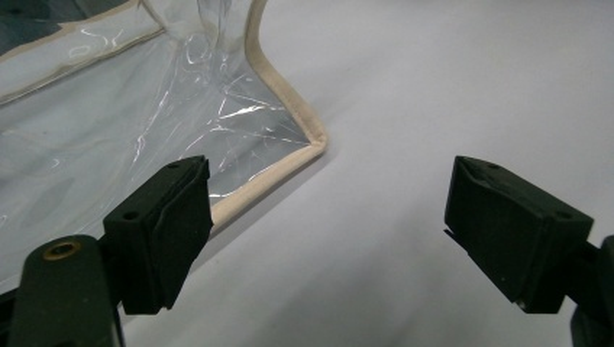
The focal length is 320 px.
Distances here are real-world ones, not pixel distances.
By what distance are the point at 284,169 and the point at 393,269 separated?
7.1cm

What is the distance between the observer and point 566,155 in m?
0.154

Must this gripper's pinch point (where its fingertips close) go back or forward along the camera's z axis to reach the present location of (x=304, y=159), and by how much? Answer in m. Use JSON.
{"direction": "forward", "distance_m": 0.054}

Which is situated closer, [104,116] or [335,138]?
[335,138]

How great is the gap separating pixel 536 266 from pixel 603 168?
12.0 centimetres

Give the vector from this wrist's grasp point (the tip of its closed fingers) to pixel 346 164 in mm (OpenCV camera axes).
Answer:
(11, -7, 58)

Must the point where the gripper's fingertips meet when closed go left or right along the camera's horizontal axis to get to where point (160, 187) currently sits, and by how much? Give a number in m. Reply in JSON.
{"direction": "left", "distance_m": 0.047}

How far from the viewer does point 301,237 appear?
0.145m

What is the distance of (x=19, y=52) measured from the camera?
32.1 cm

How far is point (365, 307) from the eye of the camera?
0.123 m

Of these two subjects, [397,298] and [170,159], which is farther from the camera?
[170,159]

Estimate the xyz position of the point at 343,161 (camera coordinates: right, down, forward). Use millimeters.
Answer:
(20, -7, 171)

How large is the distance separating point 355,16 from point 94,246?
274 millimetres

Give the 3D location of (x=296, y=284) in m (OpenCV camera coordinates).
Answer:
(-0.005, 0.046, 0.132)

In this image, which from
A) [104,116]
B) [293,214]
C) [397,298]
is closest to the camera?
[397,298]

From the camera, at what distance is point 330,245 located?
0.141m

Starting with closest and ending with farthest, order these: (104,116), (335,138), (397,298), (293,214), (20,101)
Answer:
(397,298) → (293,214) → (335,138) → (104,116) → (20,101)

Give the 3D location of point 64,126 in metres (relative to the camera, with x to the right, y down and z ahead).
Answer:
(-0.178, -0.035, 0.228)

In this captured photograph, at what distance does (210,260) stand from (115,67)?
225 millimetres

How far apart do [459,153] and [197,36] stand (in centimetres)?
25.2

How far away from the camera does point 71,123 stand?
22.9 cm

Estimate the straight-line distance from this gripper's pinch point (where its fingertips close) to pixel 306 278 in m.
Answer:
0.049

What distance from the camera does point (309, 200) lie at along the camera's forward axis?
158 millimetres

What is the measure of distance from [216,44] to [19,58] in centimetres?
21.1

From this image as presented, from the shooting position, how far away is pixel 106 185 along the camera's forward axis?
18.4cm

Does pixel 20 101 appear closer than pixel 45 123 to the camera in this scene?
No

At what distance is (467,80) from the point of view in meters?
0.201
